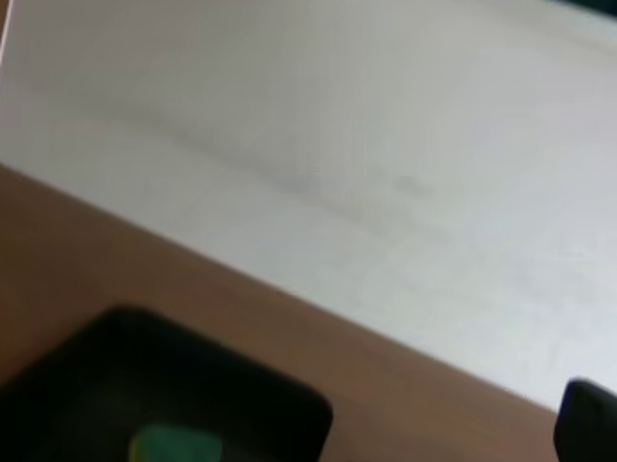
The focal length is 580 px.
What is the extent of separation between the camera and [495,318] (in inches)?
24.94

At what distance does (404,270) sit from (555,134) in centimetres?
20.7

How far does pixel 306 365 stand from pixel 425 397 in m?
0.124

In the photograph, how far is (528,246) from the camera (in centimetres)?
60.6

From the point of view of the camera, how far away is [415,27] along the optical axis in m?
0.579

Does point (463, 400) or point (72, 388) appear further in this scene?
point (463, 400)

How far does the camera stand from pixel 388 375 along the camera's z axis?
583 millimetres

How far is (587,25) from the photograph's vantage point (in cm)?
54.6

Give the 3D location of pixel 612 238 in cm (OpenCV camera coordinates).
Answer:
(30.1, 0.8, 58.6)

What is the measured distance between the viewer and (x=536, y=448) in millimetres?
556

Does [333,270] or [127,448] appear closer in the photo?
[127,448]

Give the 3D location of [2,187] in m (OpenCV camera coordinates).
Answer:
(-0.365, -0.052, 0.668)

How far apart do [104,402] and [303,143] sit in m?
0.348

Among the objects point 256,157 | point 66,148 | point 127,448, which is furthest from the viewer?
point 66,148

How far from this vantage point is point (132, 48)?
0.653 meters

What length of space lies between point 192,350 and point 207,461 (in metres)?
0.115

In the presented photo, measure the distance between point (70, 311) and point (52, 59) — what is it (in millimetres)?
353

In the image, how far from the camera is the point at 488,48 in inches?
22.41

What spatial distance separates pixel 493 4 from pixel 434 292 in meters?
0.301

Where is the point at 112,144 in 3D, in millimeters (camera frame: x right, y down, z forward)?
(-238, -105, 688)

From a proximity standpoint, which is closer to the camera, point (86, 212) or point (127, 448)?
point (127, 448)

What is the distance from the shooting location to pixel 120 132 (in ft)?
2.236

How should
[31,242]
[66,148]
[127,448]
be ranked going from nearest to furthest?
[127,448], [31,242], [66,148]
